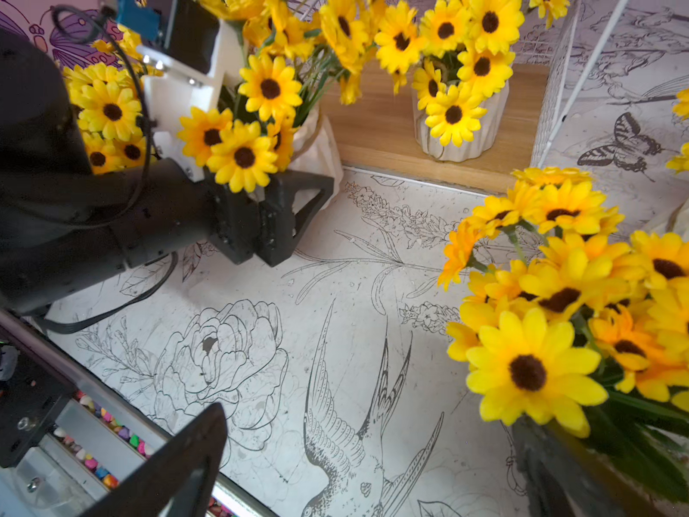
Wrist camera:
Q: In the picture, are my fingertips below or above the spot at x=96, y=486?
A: Above.
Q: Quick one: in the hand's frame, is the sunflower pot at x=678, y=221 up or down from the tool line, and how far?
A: 2.2 centimeters up.
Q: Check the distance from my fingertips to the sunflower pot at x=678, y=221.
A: About 22.8 centimeters.
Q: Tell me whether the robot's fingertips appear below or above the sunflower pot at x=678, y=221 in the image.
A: Below.
